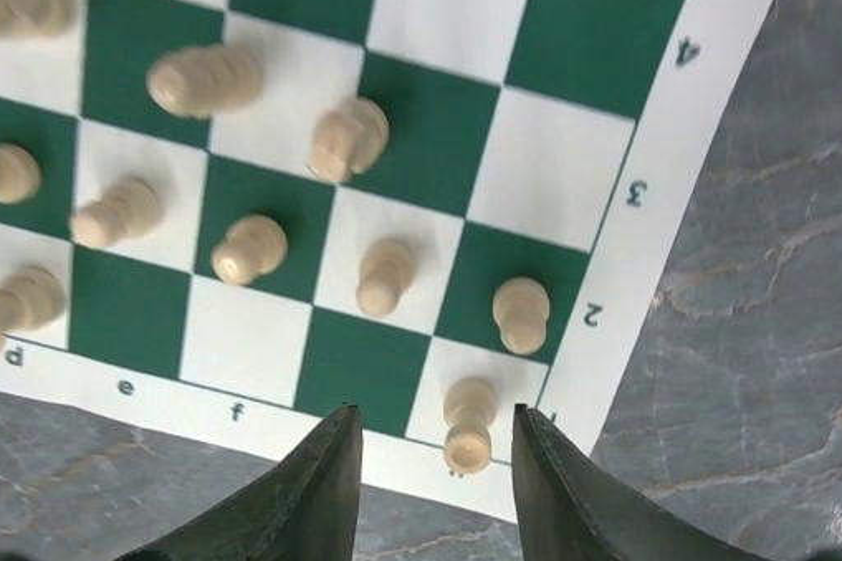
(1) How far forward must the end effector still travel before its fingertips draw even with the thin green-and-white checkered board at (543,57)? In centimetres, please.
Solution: 9.1
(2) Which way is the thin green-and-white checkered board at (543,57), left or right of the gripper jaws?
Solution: right
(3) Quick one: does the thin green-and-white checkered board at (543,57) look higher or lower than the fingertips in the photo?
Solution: higher
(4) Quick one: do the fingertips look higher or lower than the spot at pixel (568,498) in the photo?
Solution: higher
